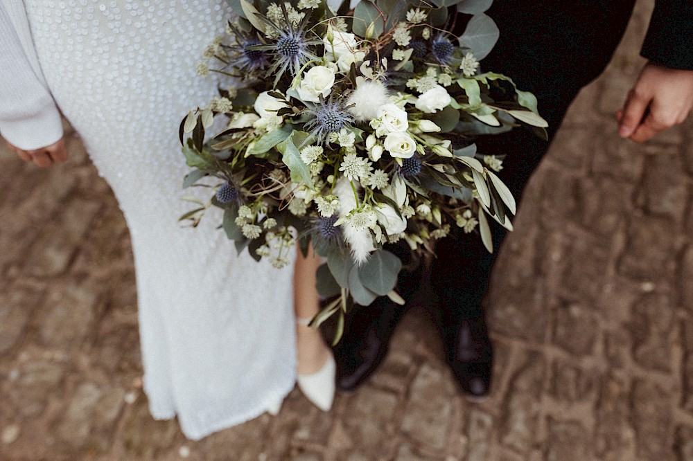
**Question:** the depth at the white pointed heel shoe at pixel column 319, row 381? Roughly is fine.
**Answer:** approx. 1.39 m

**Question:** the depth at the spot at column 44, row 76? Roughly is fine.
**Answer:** approx. 0.96 m

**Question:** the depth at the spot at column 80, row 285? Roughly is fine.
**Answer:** approx. 1.55 m

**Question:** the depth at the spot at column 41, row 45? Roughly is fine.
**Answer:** approx. 0.93 m

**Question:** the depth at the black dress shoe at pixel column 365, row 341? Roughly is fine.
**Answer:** approx. 1.40 m

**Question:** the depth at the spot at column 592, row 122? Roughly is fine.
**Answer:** approx. 1.80 m

